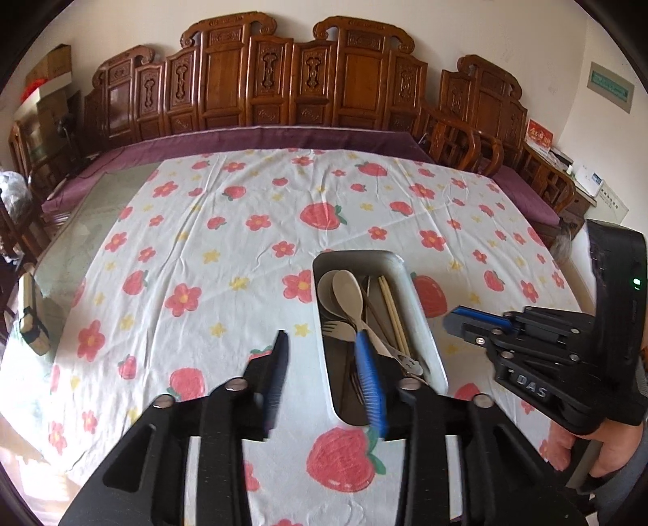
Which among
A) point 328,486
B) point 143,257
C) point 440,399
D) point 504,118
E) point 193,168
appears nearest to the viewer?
point 440,399

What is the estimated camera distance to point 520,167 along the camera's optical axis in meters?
1.149

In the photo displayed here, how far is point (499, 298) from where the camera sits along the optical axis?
1.187 feet

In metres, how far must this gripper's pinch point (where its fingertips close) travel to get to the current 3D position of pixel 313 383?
0.157

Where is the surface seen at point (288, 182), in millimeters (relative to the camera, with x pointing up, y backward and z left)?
(201, -509, 77)

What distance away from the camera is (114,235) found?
37.6cm

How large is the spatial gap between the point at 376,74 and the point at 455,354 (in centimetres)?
129.8

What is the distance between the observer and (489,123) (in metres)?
1.051

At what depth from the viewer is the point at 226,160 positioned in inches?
22.35

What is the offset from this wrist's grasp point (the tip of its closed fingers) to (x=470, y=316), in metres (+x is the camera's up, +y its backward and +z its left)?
(0.002, -0.040, -0.115)

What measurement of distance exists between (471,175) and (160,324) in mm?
912

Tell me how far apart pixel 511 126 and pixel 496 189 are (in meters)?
0.992

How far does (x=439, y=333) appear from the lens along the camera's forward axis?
0.313 meters

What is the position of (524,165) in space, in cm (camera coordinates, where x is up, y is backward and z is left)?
(72.1, -111.5, -132.0)

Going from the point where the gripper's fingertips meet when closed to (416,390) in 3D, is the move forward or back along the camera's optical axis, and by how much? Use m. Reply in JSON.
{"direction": "back", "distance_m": 0.054}

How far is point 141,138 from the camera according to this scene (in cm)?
99.7

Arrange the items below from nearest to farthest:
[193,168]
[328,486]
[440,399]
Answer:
[440,399] < [328,486] < [193,168]

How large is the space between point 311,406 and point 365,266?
195 mm

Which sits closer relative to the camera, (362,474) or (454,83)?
(362,474)

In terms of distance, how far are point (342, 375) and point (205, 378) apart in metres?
0.160

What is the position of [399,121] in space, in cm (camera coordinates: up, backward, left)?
(81.7, -110.1, -40.2)

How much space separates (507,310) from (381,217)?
0.969 feet

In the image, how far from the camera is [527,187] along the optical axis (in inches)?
39.57

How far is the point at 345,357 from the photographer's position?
0.283 m

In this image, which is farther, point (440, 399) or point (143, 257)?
point (143, 257)

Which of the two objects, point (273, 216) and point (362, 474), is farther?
point (273, 216)

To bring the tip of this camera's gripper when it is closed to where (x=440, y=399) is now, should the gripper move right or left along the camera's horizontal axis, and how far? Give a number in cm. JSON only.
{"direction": "right", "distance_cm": 4.1}
